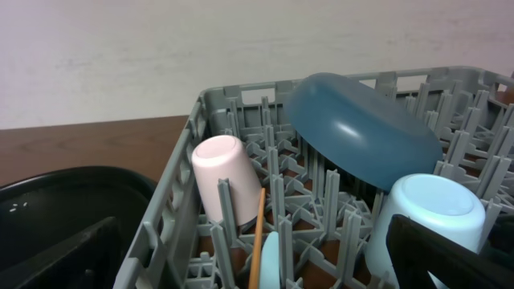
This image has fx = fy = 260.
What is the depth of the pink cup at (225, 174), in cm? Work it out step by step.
True size ≈ 10.0 cm
Edge pixels: (215, 136), (239, 224)
Apparent size = sqrt((239 - 215)^2 + (224 - 136)^2) = 91 px
Distance from the camera = focal length * true size / apparent size = 260 * 10.0 / 91 = 28.6 cm
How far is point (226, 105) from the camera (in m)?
0.47
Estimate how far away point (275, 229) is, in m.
0.29
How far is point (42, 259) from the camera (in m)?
0.06
